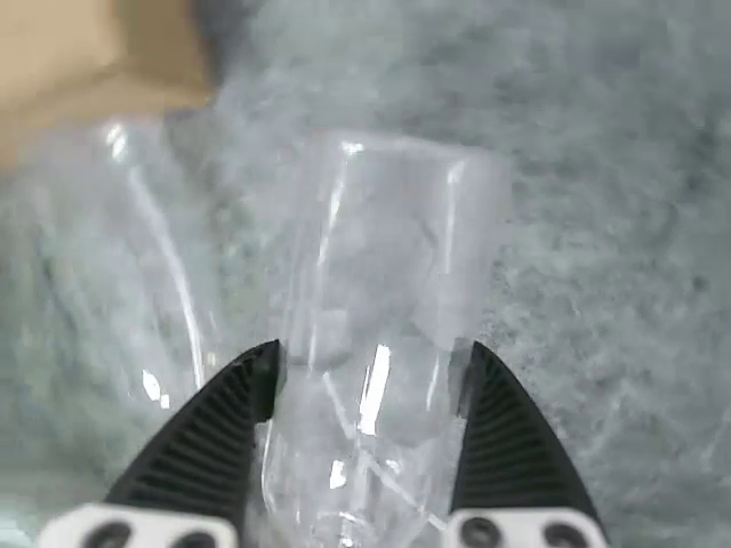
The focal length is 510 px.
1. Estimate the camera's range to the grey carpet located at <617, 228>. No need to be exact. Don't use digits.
Seventeen centimetres.
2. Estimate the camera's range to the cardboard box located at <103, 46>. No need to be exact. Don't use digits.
Thirteen centimetres.
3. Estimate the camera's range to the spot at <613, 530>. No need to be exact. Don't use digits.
Nineteen centimetres.
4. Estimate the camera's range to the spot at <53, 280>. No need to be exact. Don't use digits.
Twenty centimetres.
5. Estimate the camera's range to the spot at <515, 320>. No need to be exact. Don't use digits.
Eighteen centimetres.
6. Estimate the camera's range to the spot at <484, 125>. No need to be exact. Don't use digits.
Seventeen centimetres.
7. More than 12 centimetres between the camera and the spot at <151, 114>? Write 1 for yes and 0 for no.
1
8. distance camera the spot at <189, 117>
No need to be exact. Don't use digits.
Eighteen centimetres.
